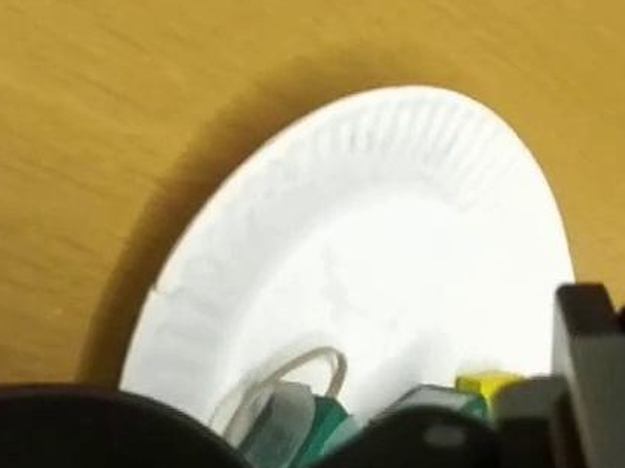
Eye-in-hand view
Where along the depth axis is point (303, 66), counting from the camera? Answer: roughly 33.0cm
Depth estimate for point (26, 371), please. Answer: roughly 27.0cm
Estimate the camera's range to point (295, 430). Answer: roughly 30.1cm
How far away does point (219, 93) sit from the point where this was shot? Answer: roughly 30.7cm
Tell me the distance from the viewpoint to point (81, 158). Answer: roughly 27.7cm
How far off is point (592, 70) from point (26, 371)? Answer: roughly 28.3cm
